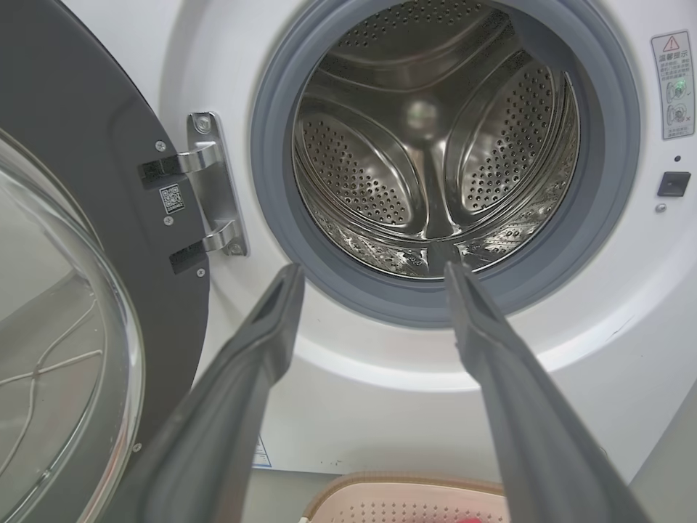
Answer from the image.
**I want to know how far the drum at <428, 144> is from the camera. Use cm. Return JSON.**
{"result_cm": 66.4}

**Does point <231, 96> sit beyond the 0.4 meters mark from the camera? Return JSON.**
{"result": false}

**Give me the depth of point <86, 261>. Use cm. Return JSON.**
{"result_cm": 18.9}

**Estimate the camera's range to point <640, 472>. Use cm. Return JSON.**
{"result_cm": 51.4}

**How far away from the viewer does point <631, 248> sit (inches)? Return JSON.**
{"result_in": 12.6}

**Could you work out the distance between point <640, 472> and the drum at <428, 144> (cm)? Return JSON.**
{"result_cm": 64.9}

